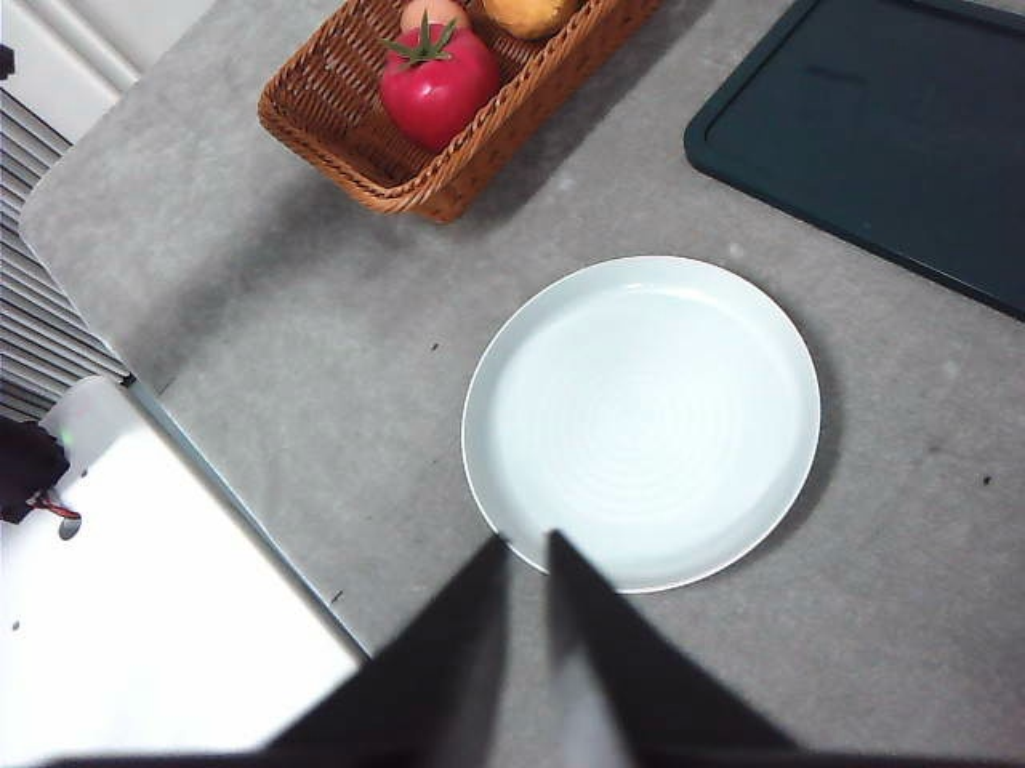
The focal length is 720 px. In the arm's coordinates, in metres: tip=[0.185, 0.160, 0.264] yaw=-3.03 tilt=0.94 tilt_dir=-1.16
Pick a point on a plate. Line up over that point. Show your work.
Plate: at (641, 418)
Going straight down, the gripper lands at: (724, 700)
Gap right in the image ≈ -0.025 m
Gap up in the image ≈ 0.137 m
Image right, in the arm's axes = (cos(yaw), sin(yaw)) = (cos(-3.03), sin(-3.03)) = (-0.994, -0.111)
Image up, in the arm's axes = (-sin(yaw), cos(yaw)) = (0.111, -0.994)
Move = gap right · image right + gap up · image up = -0.025 · (-0.994, -0.111) + 0.137 · (0.111, -0.994) = (0.040, -0.133) m
New position = tip + move = (0.185, 0.160) + (0.040, -0.133) = (0.225, 0.027) m
Distance to move = √(0.040² + (-0.133)²) = 0.139 m
Lined up already (within 0.02 m)? 0.139 ≥ 0.02, so no
